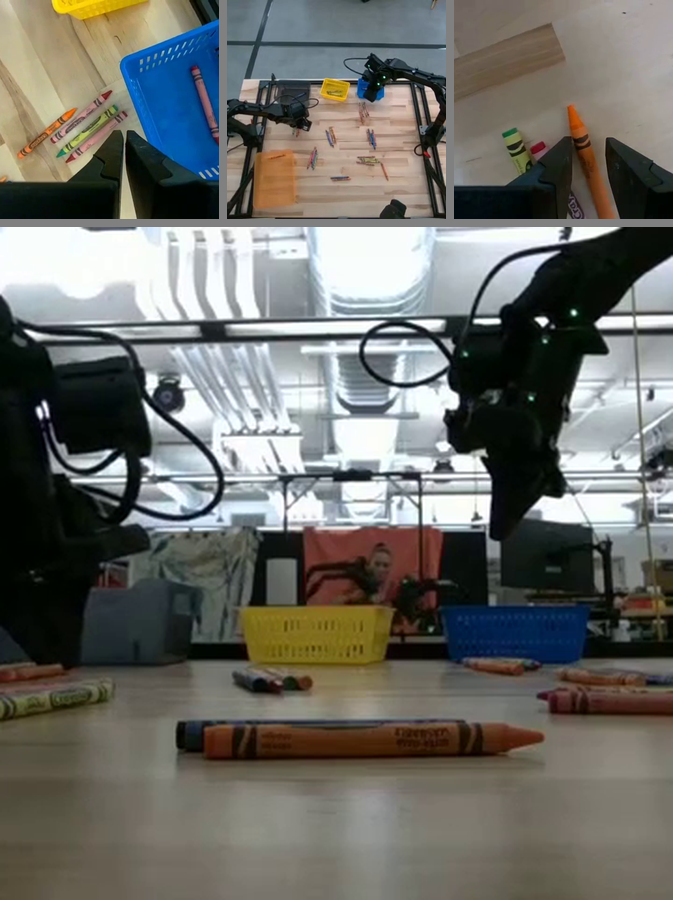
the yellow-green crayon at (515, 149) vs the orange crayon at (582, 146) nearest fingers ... The orange crayon.
